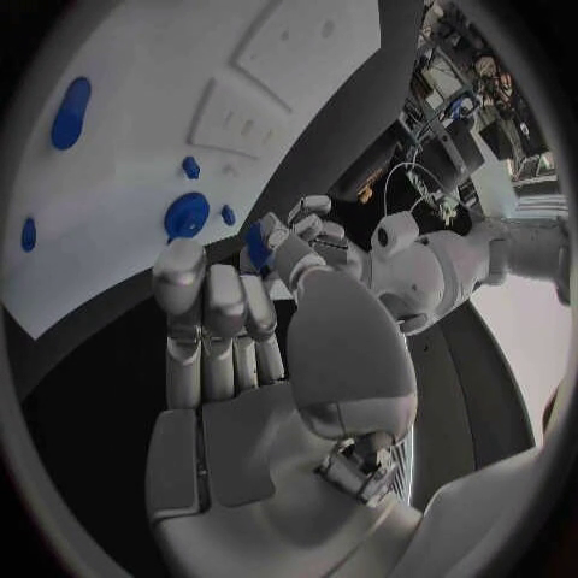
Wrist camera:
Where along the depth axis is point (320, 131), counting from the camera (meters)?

About 0.235 m

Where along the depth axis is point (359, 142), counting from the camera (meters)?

About 0.375 m

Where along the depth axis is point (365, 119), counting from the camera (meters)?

About 0.275 m

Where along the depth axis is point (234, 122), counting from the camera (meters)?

About 0.118 m

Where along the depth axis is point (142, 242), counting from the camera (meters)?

About 0.146 m

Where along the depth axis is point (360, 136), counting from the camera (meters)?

About 0.342 m

